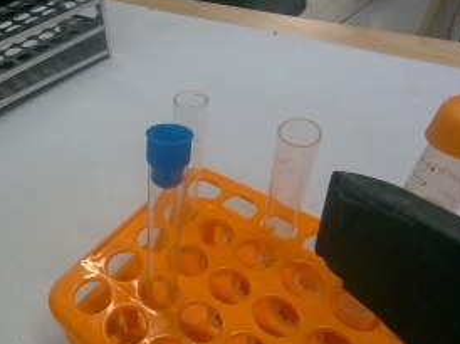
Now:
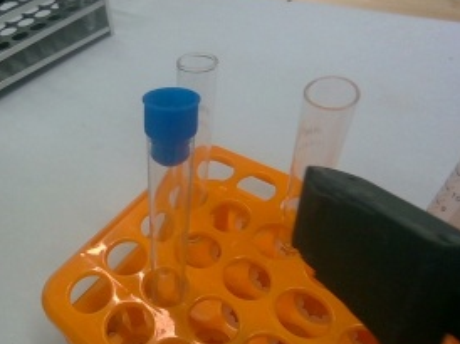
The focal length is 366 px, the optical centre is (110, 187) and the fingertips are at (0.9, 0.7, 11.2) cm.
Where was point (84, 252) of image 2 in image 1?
[87, 260]
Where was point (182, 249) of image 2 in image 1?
[174, 259]
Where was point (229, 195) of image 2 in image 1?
[215, 212]
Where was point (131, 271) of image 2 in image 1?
[128, 278]
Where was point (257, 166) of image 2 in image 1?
[241, 188]
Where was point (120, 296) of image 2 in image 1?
[118, 300]
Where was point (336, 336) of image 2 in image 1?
[303, 335]
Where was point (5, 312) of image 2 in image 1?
[10, 315]
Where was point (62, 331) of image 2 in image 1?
[67, 329]
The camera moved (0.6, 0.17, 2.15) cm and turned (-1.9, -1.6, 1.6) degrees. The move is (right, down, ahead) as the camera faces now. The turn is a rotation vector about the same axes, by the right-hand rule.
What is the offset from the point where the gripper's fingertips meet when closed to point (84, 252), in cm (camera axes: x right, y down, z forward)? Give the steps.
Match in image 1: (87, 260)
Lens distortion: small
Corrected for the turn = (87, 260) rotated by (1.9, 1.6, -1.6) degrees = (99, 248)
Disparity in x = 99 - 84 = 15 px
Pixels from centre = 99 - 110 = -11 px
Depth = (focal length · move right - pixels from centre · move ahead) / disparity = (366 · 0.6 - (-11) · 2.15) / 15 = (219.6 - (-23.65)) / 15 = 243.25 / 15 = 16.2 cm
Right of the camera = (x - centre x) · depth / focal length = (84 - 110) · 16.2 / 366 = -1.2 cm
Down from the camera = (y - centre y) · depth / focal length = (252 - 187) · 16.2 / 366 = 2.9 cm
From the fingertips = (right, down, depth) - fingertips = (-1.2, 2.9, 16.2) - (0.9, 0.7, 11.2) = (-2.1, 2.2, 5.0) cm
Between the fingers? no
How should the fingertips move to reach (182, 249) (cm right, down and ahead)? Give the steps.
Match in image 1: (174, 259)
Lens distortion: small
Corrected for the turn = (174, 259) rotated by (1.9, 1.6, -1.6) degrees = (186, 245)
Disparity in x = 186 - 182 = 4 px, too small to triangulate
Depth by eye ≈ 13.5 cm
Right of the camera = (x - centre x) · depth / focal length = (182 - 110) · 13.5 / 366 = 2.7 cm
Down from the camera = (y - centre y) · depth / focal length = (249 - 187) · 13.5 / 366 = 2.3 cm
From the fingertips = (right, down, depth) - fingertips = (2.7, 2.3, 13.5) - (0.9, 0.7, 11.2) = (1.8, 1.6, 2.3) cm
Between the fingers? no
